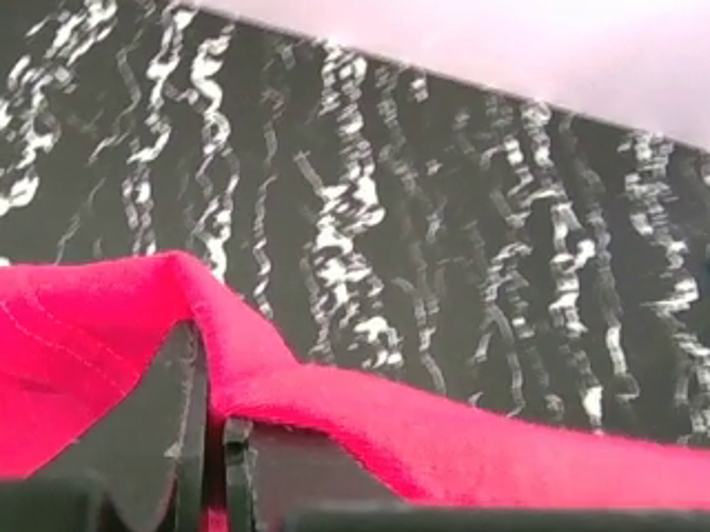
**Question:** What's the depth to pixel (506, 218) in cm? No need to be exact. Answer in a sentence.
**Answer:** The distance from the camera to pixel (506, 218) is 81 cm.

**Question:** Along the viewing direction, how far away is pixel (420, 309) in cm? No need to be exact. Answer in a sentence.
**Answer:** Measured from the camera, pixel (420, 309) is 71 cm away.

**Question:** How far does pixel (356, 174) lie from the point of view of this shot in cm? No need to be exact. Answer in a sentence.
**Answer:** The depth at pixel (356, 174) is 76 cm.

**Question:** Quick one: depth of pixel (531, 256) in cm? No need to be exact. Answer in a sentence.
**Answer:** From where the picture was taken, pixel (531, 256) is about 79 cm away.

